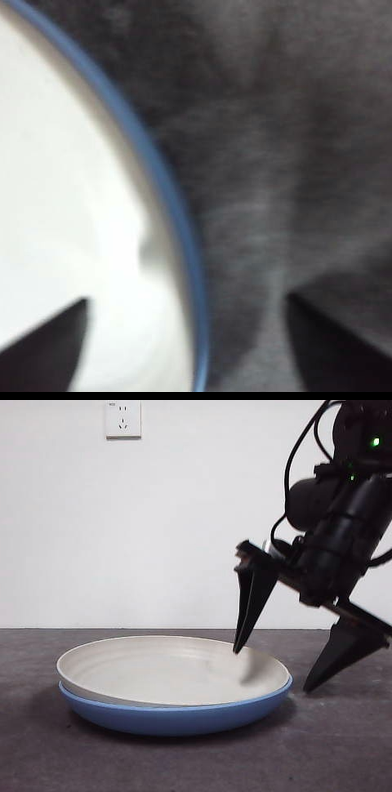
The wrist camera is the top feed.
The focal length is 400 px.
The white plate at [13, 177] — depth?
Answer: 15.0 centimeters.
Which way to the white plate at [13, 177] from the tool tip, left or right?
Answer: Left.
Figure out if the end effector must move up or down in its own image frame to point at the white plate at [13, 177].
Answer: Up.
